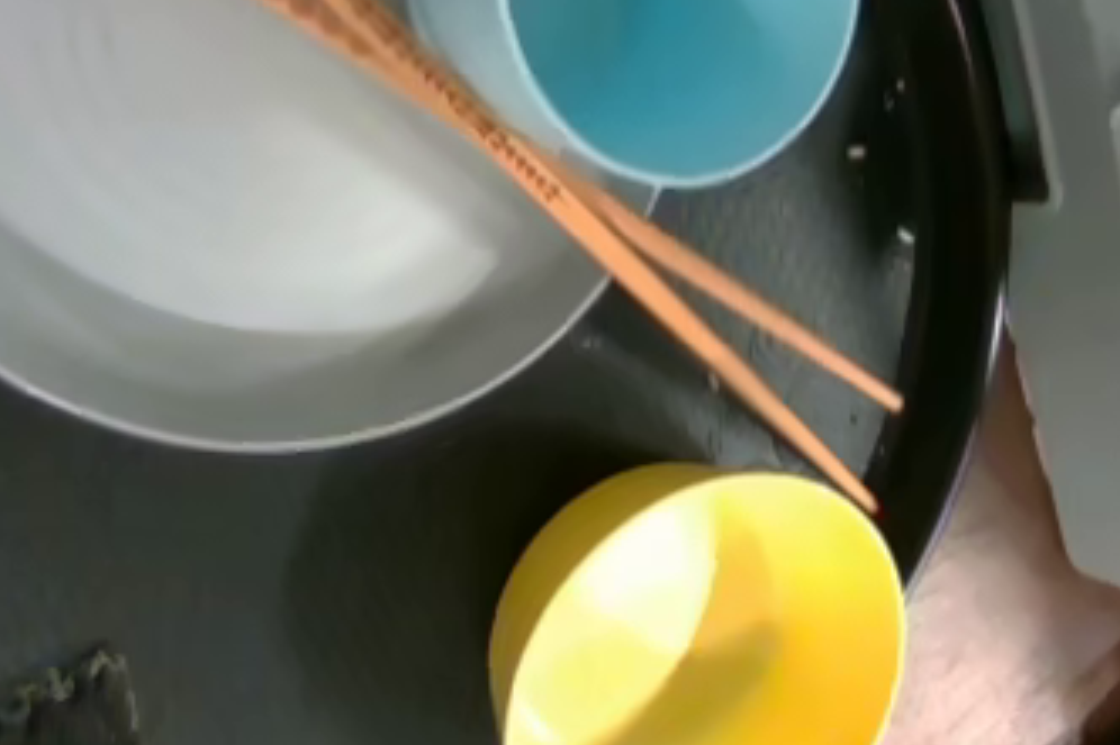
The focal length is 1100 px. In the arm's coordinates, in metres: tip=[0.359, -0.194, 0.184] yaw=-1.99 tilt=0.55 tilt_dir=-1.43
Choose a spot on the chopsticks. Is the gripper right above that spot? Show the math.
Chopsticks: at (355, 35)
Going straight down, the gripper lands at: (306, 317)
Error right in the picture ≈ 0.012 m
Error up in the picture ≈ 0.067 m
Picture right, in the arm's axes = (cos(yaw), sin(yaw)) = (cos(-1.99), sin(-1.99)) = (-0.407, -0.913)
Picture up, in the arm's axes = (-sin(yaw), cos(yaw)) = (0.913, -0.407)
Move = error right × picture right + error up × picture up = 0.012 × (-0.407, -0.913) + 0.067 × (0.913, -0.407) = (0.056, -0.038) m
Goal = tip + move = (0.359, -0.194) + (0.056, -0.038) = (0.415, -0.232) m
Length of the move = √(0.056² + (-0.038)²) = 0.068 m
Lined up (within 0.02 m)? 0.068 ≥ 0.02, so no
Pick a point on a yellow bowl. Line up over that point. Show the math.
Yellow bowl: at (693, 675)
Going straight down, the gripper lands at: (306, 317)
Error right in the picture ≈ 0.110 m
Error up in the picture ≈ -0.121 m
Picture right, in the arm's axes = (cos(yaw), sin(yaw)) = (cos(-1.99), sin(-1.99)) = (-0.407, -0.913)
Picture up, in the arm's axes = (-sin(yaw), cos(yaw)) = (0.913, -0.407)
Move = error right × picture right + error up × picture up = 0.110 × (-0.407, -0.913) + (-0.121) × (0.913, -0.407) = (-0.155, -0.051) m
Goal = tip + move = (0.359, -0.194) + (-0.155, -0.051) = (0.204, -0.245) m
Length of the move = √((-0.155)² + (-0.051)²) = 0.163 m
Lined up before moving (within 0.02 m)? 0.163 ≥ 0.02, so no
